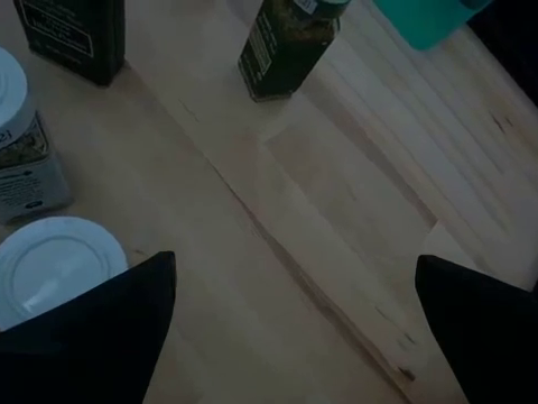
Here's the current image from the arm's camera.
### To separate the lid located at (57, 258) from the gripper, is it good advice to move the lid toward the camera image's right?
no

### To get the lid farther from the gripper, should someone slide it right or left in the camera image?
left

